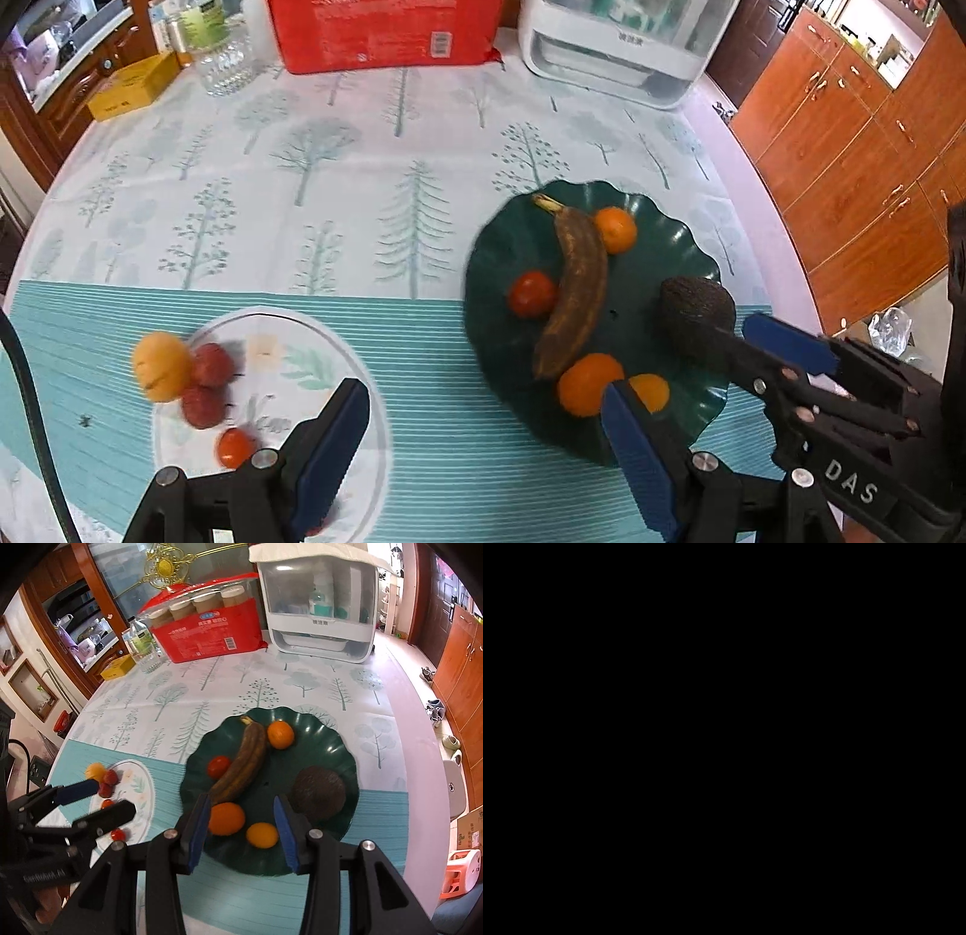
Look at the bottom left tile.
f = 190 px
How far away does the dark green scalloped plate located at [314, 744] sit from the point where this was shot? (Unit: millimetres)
Looks like 250 mm.
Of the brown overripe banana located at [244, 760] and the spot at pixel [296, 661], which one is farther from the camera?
The spot at pixel [296, 661] sits farther back.
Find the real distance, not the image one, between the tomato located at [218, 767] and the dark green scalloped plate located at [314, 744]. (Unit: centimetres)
I get 13.9 cm.
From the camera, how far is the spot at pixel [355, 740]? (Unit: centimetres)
About 25.4 cm.
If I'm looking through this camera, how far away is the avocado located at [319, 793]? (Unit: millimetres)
Somewhere near 175 mm.
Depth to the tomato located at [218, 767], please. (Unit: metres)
Around 0.248 m.
